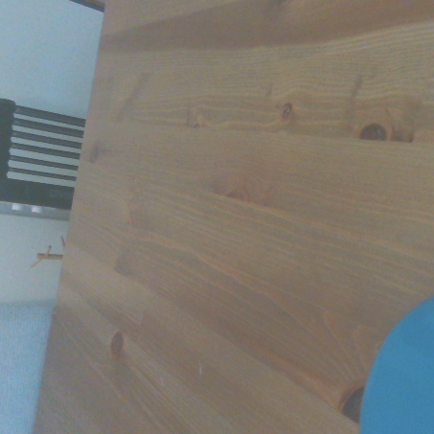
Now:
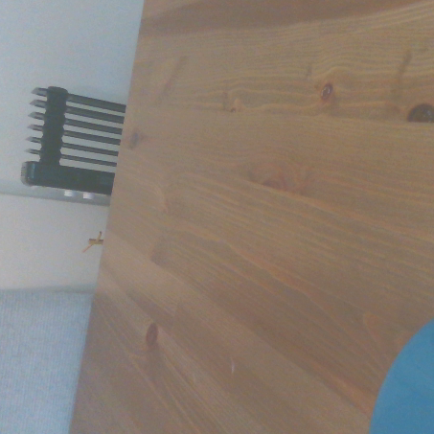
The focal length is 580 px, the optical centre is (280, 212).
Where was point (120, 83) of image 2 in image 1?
[70, 95]
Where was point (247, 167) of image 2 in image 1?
[211, 179]
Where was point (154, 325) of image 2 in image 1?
[119, 333]
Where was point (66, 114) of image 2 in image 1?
[14, 126]
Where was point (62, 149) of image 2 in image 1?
[10, 162]
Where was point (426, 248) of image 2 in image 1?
[378, 251]
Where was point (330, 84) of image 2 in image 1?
[289, 104]
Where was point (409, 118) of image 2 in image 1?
[361, 136]
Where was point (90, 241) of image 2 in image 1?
[39, 256]
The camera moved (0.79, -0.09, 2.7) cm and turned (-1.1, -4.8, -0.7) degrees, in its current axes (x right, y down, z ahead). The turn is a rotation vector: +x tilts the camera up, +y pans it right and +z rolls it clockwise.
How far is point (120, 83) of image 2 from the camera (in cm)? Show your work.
Match in image 1: (70, 95)
Lens distortion: small
With the camera's turn undone = (70, 95) rotated by (1.1, 4.8, 0.7) degrees = (124, 84)
Disparity in x = 124 - 120 = 4 px, too small to triangulate
Depth ≈ 189.5 cm
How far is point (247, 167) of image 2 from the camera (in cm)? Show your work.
Match in image 1: (211, 179)
Lens distortion: small
With the camera's turn undone = (211, 179) rotated by (1.1, 4.8, 0.7) degrees = (260, 168)
Disparity in x = 260 - 247 = 13 px
Pixels from centre = 260 - 280 = -20 px
Depth = (focal length × move right - pixels from centre × move ahead) / disparity = (580 × 0.79 - (-20) × 2.7) / 13 = (458.2 - (-54)) / 13 = 512.2 / 13 = 39.4 cm
